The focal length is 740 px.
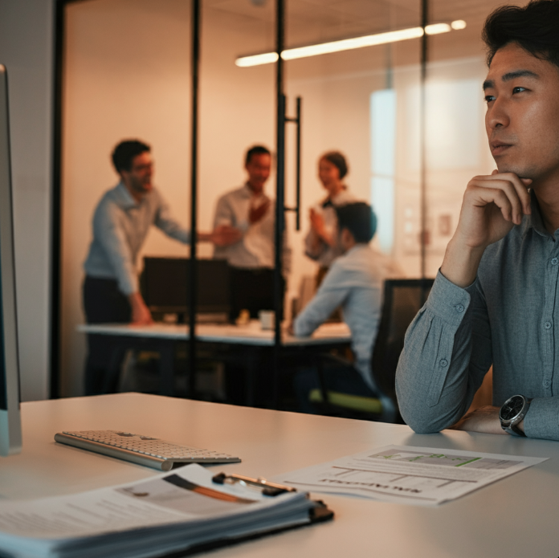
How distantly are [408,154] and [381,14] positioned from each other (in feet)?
2.42

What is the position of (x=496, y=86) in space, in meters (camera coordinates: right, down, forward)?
(0.47, -0.42, 1.59)

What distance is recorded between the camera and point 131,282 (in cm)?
464

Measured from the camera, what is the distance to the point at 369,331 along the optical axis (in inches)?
145

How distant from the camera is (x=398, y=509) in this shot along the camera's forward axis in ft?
2.80

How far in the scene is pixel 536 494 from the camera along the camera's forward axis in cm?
93

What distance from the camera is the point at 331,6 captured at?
3846 millimetres

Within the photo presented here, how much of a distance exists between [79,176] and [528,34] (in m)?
3.89

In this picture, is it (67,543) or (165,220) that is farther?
(165,220)

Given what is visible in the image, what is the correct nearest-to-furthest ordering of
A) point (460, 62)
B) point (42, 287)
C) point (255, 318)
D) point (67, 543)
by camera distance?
point (67, 543) < point (460, 62) < point (255, 318) < point (42, 287)

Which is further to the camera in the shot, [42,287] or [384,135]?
[42,287]

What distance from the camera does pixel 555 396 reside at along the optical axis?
1488 mm

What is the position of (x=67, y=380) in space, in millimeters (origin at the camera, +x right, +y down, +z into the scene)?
(-1484, 713, 5148)

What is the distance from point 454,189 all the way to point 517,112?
1.94 metres

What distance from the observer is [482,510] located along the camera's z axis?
0.85 meters

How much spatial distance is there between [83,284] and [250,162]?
156 cm

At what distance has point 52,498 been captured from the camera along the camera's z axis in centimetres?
81

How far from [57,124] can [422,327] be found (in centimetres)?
414

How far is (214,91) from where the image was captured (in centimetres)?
440

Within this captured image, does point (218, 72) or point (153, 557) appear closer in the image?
point (153, 557)

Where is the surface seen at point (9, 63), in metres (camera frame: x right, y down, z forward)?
(-1.87, -1.49, 5.09)

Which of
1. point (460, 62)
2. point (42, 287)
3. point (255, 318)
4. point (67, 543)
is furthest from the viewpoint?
point (42, 287)

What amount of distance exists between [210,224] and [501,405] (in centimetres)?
303
